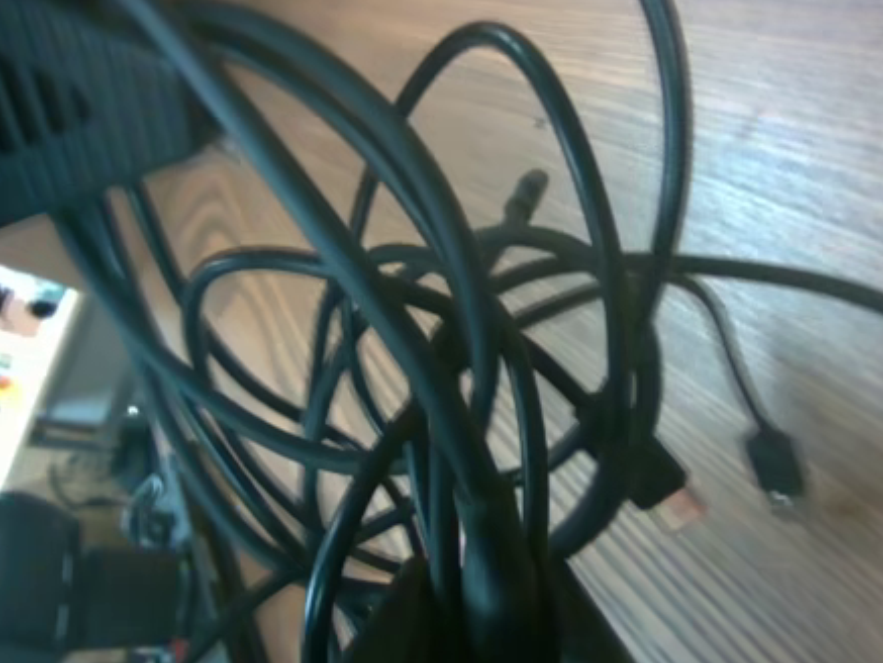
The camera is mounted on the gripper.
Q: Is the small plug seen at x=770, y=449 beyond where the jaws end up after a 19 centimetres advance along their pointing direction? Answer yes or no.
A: No.
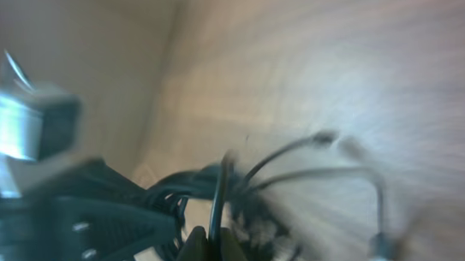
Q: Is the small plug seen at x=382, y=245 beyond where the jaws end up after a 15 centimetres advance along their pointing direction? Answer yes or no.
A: No.
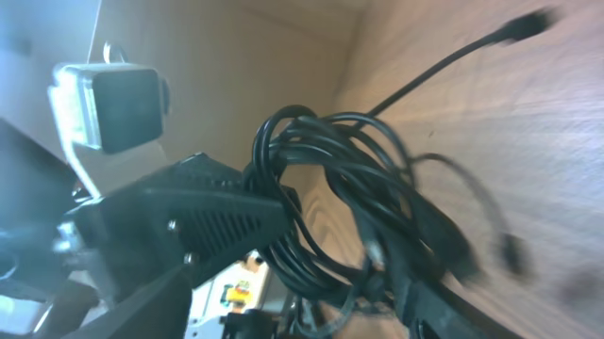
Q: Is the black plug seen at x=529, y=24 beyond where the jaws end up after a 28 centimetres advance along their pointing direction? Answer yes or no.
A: No.
